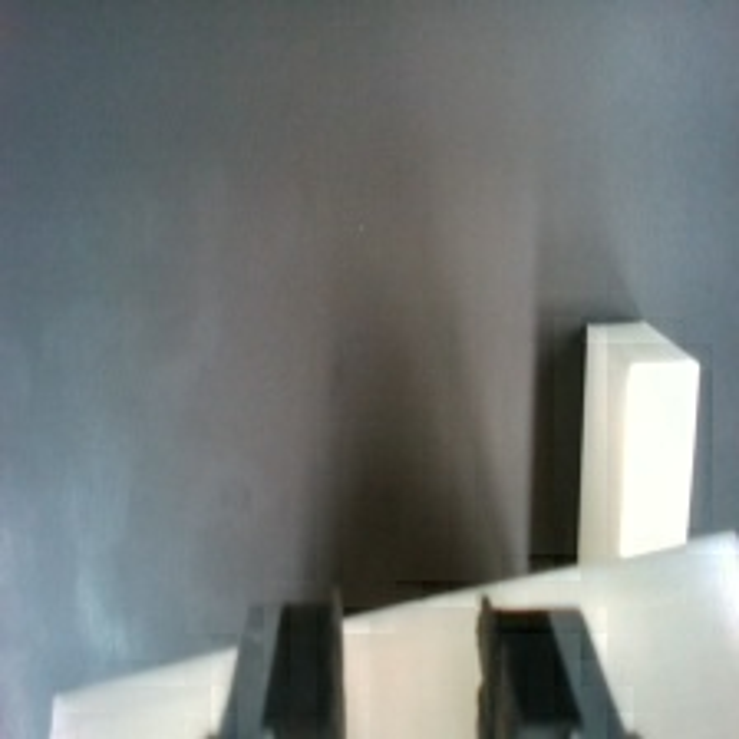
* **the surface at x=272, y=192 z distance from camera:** 170 mm
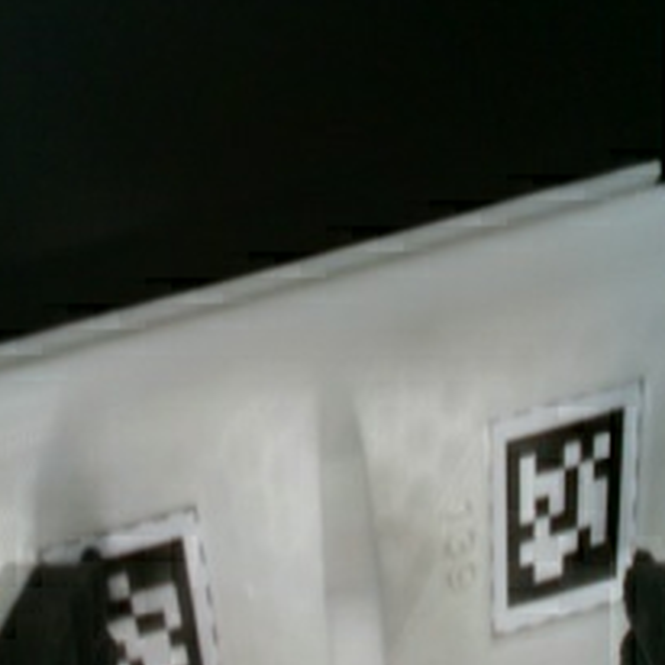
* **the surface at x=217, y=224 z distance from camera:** 86 mm
